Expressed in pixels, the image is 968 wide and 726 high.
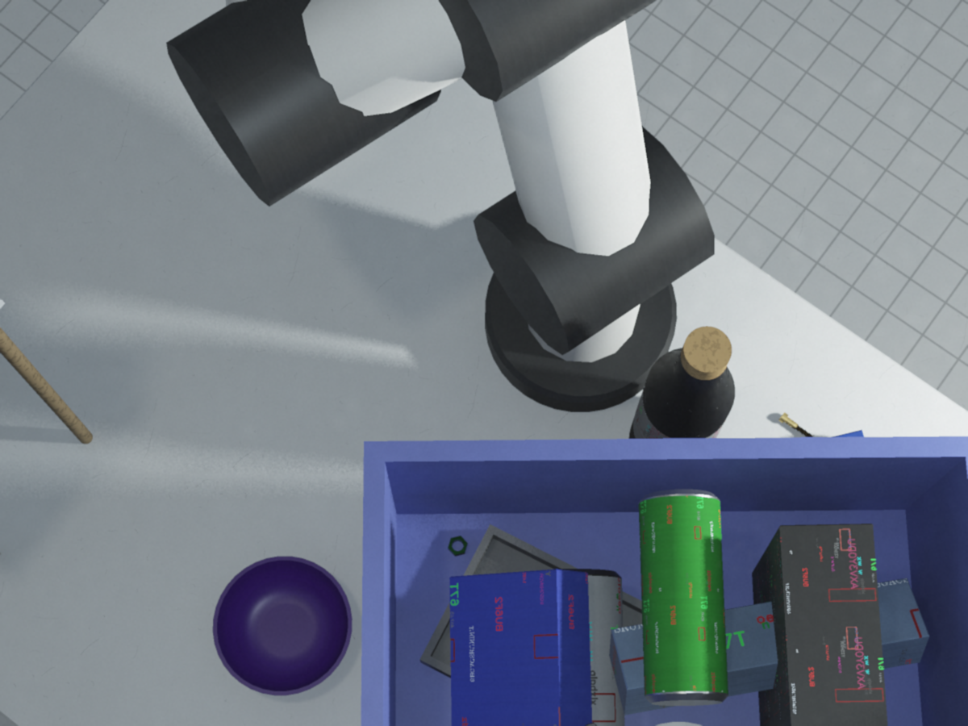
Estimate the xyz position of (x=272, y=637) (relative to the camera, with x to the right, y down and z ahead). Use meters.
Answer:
(-0.152, 0.197, 1.259)

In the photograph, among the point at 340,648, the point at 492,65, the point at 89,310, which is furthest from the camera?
the point at 89,310

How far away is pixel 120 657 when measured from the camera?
49.56 inches

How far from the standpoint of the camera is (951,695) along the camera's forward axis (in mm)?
1167

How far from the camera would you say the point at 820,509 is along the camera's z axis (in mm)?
1283

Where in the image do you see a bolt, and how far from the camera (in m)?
(794, 424), 1.302 m

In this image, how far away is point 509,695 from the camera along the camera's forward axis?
1.142m

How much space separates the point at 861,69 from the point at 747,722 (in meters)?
1.197

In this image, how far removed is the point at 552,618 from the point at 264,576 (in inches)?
9.40

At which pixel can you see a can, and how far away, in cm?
(682, 598), 111.0 cm

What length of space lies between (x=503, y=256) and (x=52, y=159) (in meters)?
0.427

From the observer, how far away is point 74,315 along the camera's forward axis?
4.370 ft

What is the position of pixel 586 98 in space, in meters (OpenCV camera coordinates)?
(0.057, -0.147, 0.978)

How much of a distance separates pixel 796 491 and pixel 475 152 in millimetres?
369

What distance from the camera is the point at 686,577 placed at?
1.113 m

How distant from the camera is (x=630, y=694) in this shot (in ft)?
3.706

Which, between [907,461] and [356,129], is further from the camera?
[907,461]

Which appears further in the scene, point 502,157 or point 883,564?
point 502,157

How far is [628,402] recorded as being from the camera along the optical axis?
4.310ft
